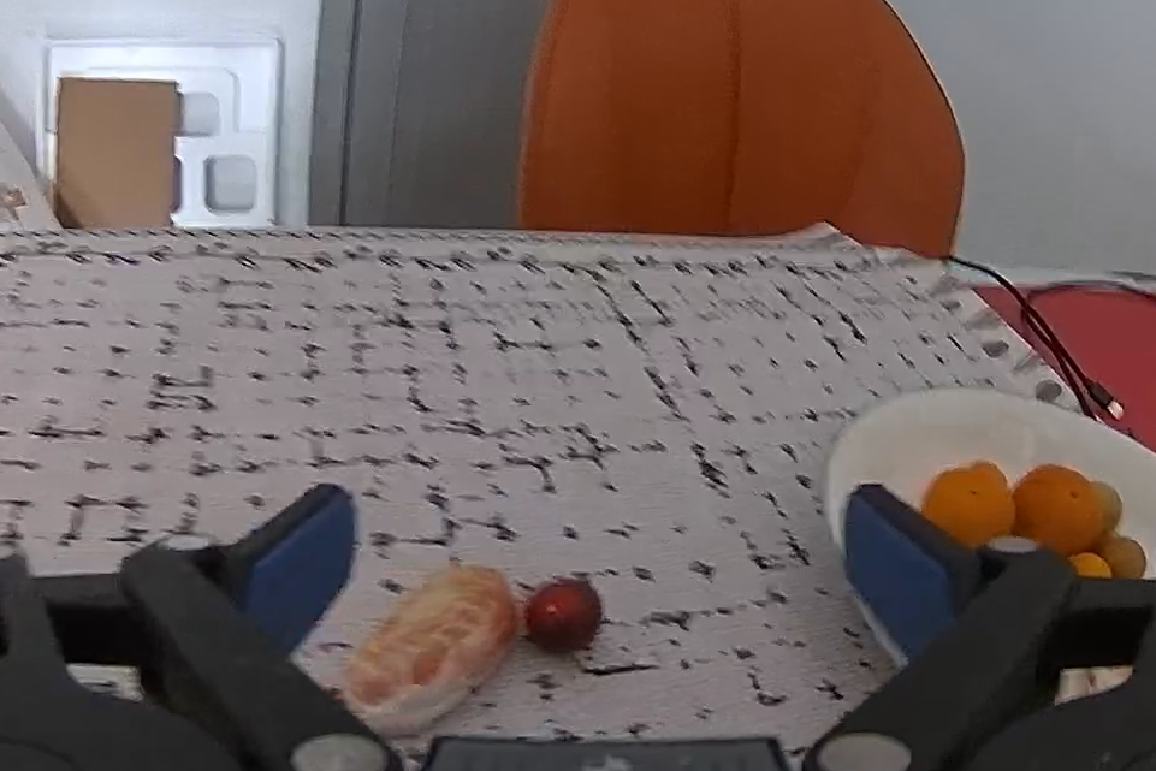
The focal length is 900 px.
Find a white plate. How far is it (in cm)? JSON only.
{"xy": [902, 439], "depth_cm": 34.9}
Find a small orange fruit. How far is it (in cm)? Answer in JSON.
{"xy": [1056, 504], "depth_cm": 31.3}
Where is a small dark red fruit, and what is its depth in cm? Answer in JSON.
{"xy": [562, 614], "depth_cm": 25.5}
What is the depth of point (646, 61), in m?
0.745
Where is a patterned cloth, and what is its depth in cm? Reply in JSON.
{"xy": [535, 407], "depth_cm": 37.6}
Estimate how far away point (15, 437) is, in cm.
28.9
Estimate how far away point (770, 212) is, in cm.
86.3
